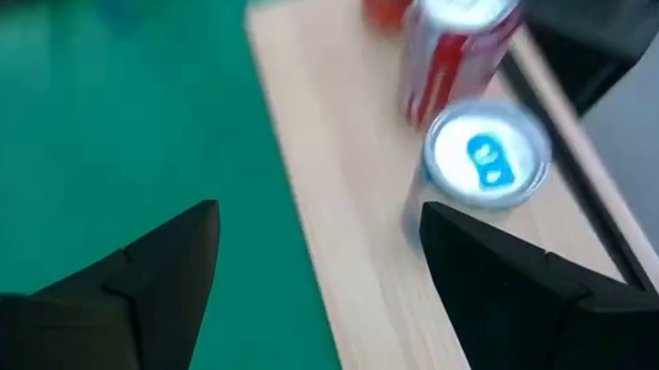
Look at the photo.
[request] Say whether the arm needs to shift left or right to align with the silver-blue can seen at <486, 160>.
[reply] right
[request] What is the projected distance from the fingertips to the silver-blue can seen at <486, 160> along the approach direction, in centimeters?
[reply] 7.6 centimeters
